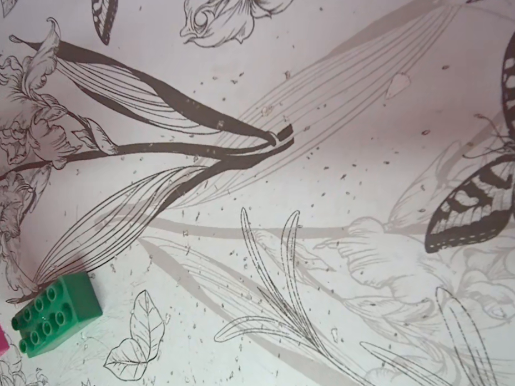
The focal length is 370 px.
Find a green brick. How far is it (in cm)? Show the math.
Position in the image: (65, 308)
Opposite edges: (40, 293), (71, 336)
Size in the image = √((71 - 40)² + (336 - 293)²) = 53 px
Actual size ≈ 3.5 cm
Depth = focal length × actual size / size in the image = 370 × 3.5 / 53 = 24.4 cm
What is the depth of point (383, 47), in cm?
16.4
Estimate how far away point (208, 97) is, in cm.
20.7
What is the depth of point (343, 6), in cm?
17.1
